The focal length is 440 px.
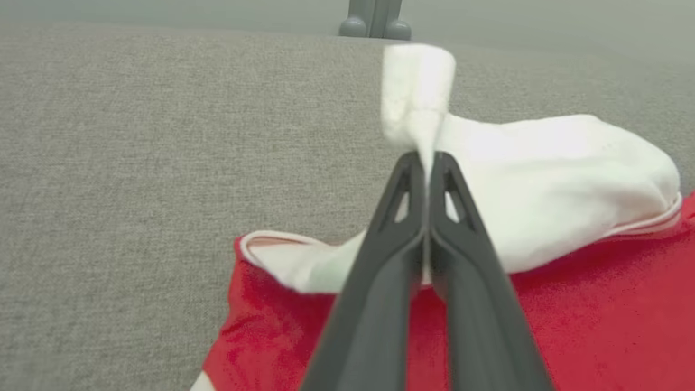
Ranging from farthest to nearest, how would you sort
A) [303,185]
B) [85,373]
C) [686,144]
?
1. [686,144]
2. [303,185]
3. [85,373]

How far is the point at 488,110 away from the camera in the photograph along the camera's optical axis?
0.277 meters

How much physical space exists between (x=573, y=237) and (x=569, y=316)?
0.075 meters

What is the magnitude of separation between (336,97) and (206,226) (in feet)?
0.379

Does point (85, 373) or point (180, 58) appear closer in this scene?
point (85, 373)

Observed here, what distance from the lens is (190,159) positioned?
223mm

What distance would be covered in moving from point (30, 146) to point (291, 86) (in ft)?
0.432

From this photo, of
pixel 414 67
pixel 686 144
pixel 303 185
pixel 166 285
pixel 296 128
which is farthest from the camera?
pixel 686 144

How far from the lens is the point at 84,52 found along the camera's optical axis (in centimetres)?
28.3

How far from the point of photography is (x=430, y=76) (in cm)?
10.4

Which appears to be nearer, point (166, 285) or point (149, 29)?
point (166, 285)

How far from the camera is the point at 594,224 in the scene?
12.6 cm

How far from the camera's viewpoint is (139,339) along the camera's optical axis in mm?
167

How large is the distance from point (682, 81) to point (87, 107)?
0.470m

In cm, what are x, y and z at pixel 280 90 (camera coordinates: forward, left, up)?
(27.1, 4.0, 6.4)

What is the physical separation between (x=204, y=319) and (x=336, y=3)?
53.1 centimetres

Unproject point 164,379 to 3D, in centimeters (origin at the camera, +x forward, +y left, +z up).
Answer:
(15.9, 5.9, -5.9)

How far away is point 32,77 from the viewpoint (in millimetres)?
258

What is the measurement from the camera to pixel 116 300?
175mm

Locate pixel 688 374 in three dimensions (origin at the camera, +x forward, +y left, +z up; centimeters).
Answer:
(16.8, -13.8, -7.4)

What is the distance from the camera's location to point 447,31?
2.146ft

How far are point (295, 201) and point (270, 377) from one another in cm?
8.0
